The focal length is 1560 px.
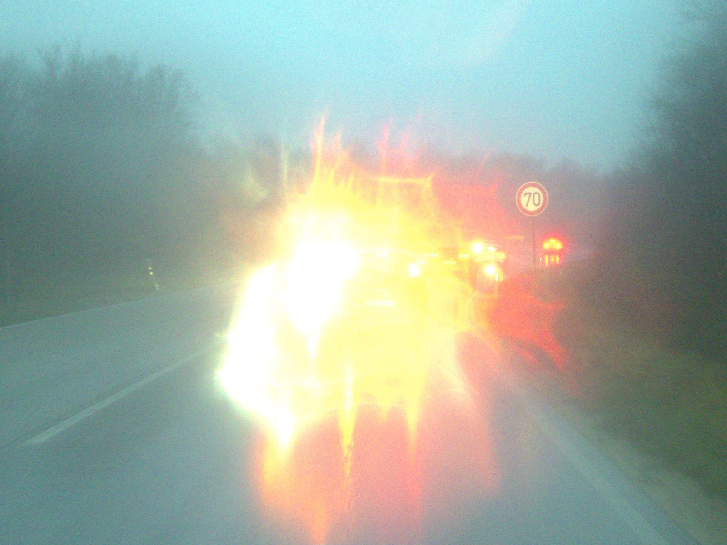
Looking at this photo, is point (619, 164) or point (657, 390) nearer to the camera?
point (657, 390)

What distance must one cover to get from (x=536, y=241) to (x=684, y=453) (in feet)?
74.9

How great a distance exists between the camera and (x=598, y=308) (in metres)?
34.0

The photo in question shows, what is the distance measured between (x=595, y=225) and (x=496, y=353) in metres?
3.50

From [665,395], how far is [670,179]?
1911 cm

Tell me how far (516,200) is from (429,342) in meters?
8.90

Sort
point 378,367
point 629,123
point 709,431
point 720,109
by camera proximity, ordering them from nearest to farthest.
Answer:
point 709,431 < point 378,367 < point 629,123 < point 720,109

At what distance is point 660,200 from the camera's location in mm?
33536

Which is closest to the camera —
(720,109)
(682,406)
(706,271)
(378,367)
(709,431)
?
(709,431)

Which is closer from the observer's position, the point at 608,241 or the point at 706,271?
the point at 706,271

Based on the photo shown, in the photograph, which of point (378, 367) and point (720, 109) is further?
point (720, 109)

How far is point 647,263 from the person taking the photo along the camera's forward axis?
1613 inches

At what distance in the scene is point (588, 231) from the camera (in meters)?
33.9

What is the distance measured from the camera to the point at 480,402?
34109 mm

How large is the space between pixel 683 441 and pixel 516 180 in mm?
22514

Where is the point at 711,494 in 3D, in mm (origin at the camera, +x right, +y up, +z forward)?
(2214, -1402, 9872)

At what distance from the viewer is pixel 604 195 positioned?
33.8 metres

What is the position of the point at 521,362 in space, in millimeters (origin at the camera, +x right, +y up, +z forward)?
(3476, -1962, 34145)

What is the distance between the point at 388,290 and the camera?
26.1m

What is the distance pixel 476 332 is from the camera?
1346 inches

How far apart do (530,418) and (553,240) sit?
3915 millimetres

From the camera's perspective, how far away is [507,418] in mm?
34198

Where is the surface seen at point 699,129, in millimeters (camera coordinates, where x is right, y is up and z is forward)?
(8179, 3448, 37752)
